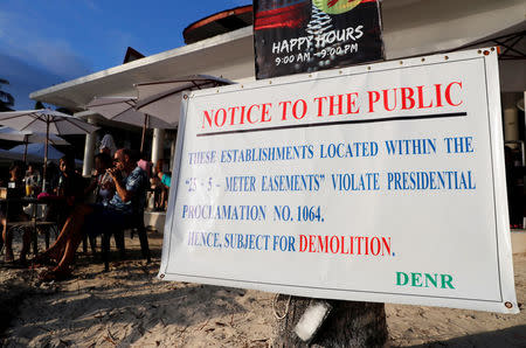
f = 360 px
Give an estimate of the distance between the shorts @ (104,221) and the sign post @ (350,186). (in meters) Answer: 2.5 metres
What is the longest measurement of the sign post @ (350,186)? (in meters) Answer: 1.5 metres
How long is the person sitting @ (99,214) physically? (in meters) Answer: 1.4 metres
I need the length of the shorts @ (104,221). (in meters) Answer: 0.5 metres
